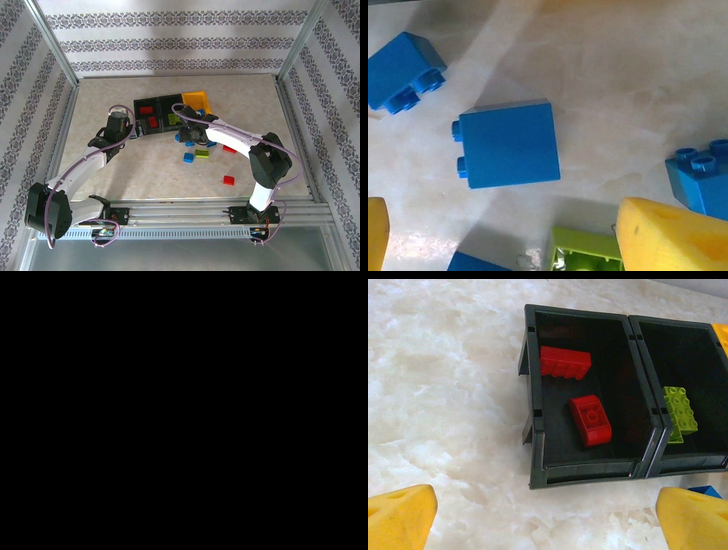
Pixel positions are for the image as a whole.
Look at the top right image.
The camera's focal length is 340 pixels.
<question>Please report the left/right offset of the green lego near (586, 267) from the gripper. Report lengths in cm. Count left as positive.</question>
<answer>-3.7</answer>
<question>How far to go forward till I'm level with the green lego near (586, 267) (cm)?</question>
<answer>2.9</answer>
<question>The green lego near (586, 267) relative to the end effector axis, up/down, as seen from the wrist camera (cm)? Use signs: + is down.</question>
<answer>6.3</answer>
